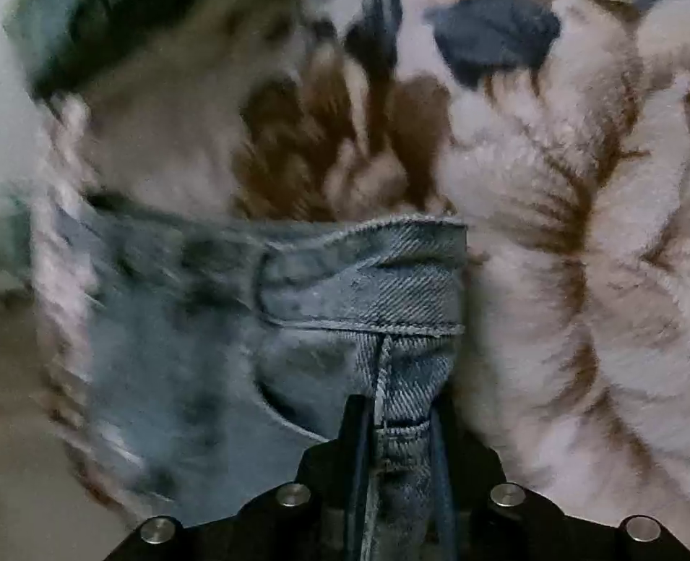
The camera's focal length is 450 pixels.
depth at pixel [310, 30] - 0.19 metres
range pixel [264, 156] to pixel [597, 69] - 0.16 metres
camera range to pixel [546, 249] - 0.12 metres
